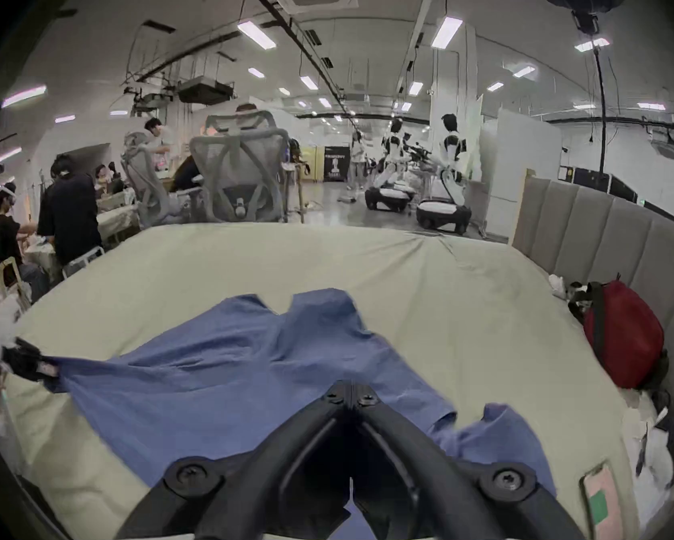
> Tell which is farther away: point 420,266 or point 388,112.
The more distant is point 388,112.
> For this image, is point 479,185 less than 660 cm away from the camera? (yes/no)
yes
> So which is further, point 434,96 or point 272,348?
Point 434,96 is the more distant one.
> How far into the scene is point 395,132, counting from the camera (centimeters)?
That's 311 cm.
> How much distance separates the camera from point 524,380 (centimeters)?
The camera is 25 cm from point 524,380.
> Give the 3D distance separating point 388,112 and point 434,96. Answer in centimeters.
That's roughly 221 cm.
